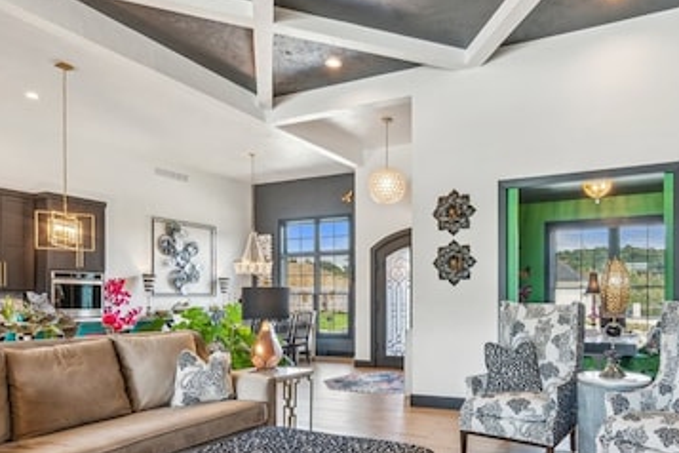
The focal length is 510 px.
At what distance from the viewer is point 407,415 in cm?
471

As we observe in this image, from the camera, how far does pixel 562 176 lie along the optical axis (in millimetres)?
4556

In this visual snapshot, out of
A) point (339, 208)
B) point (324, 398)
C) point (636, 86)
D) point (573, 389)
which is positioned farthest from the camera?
point (339, 208)

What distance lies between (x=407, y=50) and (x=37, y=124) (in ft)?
15.3

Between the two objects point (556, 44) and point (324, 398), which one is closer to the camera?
point (556, 44)

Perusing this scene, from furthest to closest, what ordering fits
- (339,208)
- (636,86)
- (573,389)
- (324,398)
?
(339,208) > (324,398) > (636,86) > (573,389)

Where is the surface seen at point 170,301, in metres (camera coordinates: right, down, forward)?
(-2.67, 1.28, 8.78)

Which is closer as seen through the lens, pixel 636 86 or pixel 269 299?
pixel 636 86

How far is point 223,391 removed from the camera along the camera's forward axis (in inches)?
136

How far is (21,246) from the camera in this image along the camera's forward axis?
7.20 meters

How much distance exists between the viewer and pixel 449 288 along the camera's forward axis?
507 cm

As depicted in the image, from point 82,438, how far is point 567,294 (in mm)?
6369

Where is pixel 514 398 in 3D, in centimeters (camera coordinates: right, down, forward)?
(118, 116, 318)

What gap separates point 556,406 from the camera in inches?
120

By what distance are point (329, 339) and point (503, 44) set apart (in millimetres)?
5922

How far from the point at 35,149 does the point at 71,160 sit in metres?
0.44

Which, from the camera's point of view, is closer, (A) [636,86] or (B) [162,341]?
(B) [162,341]

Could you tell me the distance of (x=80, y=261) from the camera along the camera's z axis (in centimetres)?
760

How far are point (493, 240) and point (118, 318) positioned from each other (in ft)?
10.6

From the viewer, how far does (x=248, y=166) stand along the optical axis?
9065mm

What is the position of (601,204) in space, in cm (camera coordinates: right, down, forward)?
(373, -31, 684)

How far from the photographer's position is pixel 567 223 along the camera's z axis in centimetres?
713

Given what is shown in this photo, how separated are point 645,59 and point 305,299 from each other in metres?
6.87
